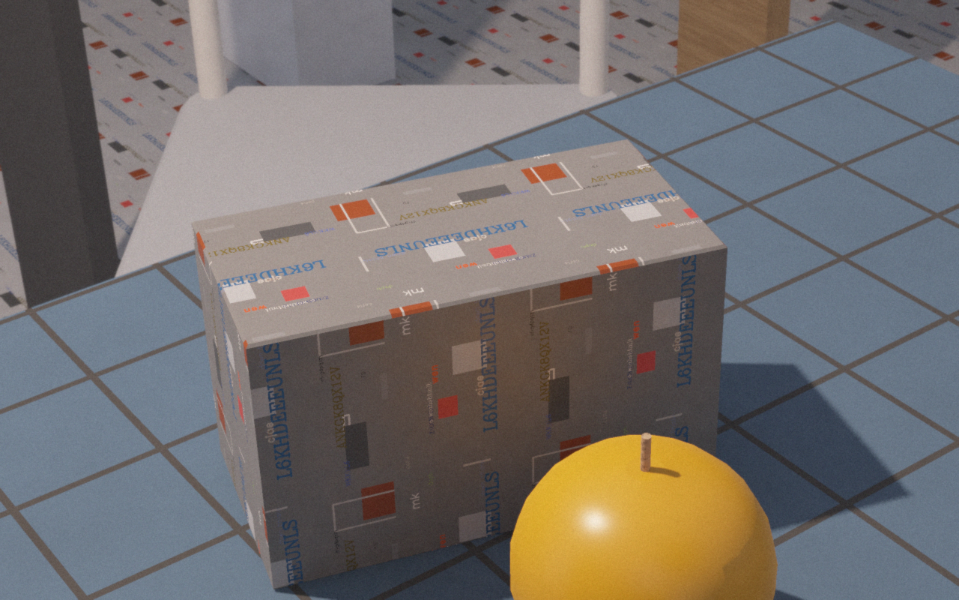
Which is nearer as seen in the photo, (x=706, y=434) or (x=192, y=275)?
(x=706, y=434)

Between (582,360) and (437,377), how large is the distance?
42mm

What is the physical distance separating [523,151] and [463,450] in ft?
0.80

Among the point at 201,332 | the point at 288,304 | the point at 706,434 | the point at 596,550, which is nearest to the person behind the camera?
the point at 596,550

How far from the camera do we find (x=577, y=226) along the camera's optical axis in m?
0.51

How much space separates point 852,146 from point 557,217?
246mm

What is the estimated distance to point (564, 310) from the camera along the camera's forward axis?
19.25 inches

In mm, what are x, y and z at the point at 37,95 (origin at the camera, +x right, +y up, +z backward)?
(-462, 213, -1874)

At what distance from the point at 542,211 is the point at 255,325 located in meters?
0.10

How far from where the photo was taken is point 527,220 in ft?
1.68

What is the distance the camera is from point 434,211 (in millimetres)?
516

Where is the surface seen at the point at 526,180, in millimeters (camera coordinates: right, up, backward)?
(14, 35, -530)

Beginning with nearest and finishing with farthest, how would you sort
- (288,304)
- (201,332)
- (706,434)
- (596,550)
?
(596,550) → (288,304) → (706,434) → (201,332)

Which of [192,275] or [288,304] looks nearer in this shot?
[288,304]

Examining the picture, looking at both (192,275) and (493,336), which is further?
(192,275)

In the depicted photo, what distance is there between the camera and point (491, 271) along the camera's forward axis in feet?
1.60

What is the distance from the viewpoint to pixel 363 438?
48.8cm

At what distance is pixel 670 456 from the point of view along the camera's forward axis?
45.1 centimetres

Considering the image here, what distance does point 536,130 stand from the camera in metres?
0.74

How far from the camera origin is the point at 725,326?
61.2 cm

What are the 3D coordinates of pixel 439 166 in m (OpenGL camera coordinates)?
(-0.016, 0.053, -0.713)

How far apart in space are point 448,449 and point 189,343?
146 mm

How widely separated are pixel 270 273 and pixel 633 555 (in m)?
0.13
